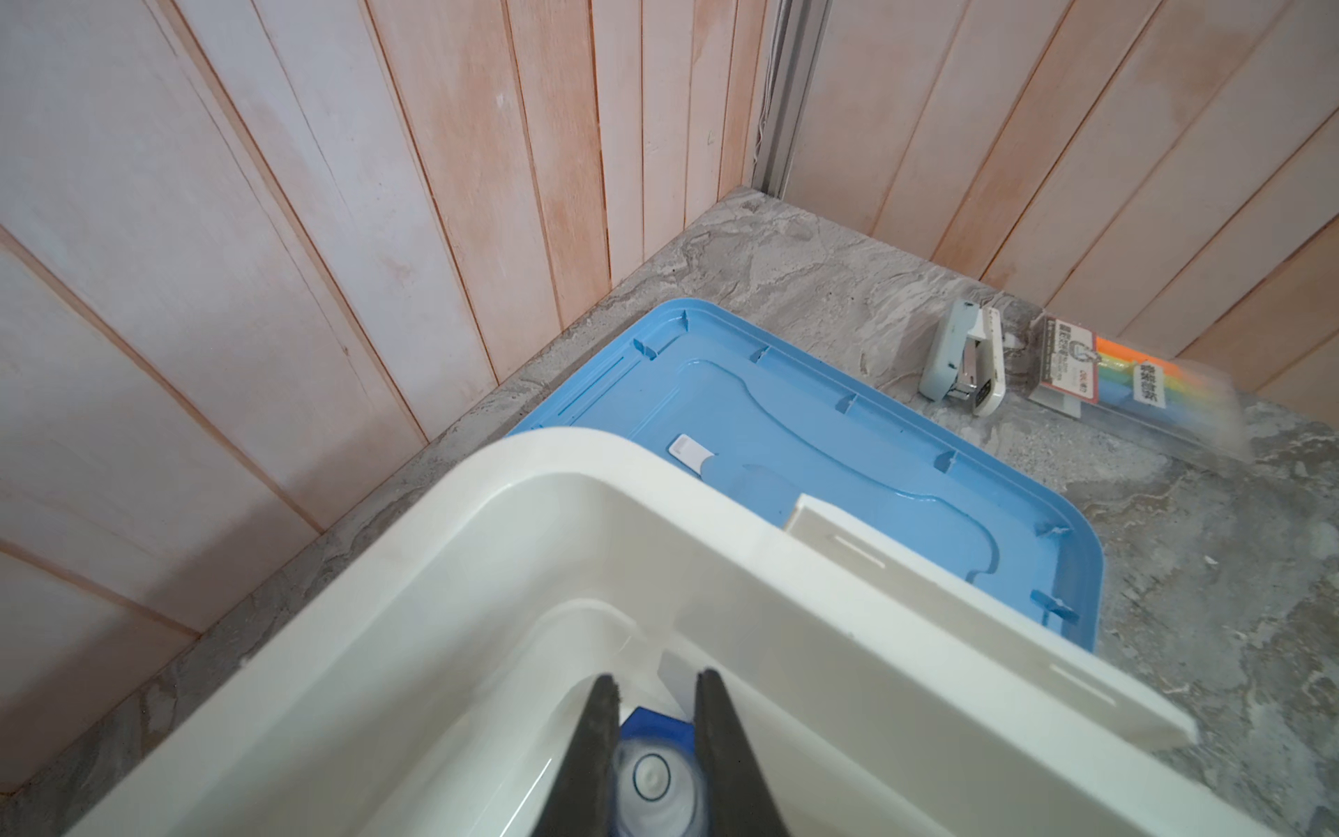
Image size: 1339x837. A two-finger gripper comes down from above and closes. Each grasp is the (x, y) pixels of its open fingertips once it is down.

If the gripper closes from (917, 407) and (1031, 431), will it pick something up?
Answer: No

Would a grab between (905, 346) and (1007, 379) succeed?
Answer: Yes

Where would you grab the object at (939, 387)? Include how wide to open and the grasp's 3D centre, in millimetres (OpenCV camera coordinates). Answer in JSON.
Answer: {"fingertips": [[901, 353], [1008, 391]], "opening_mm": 83, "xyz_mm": [241, -45, 377]}

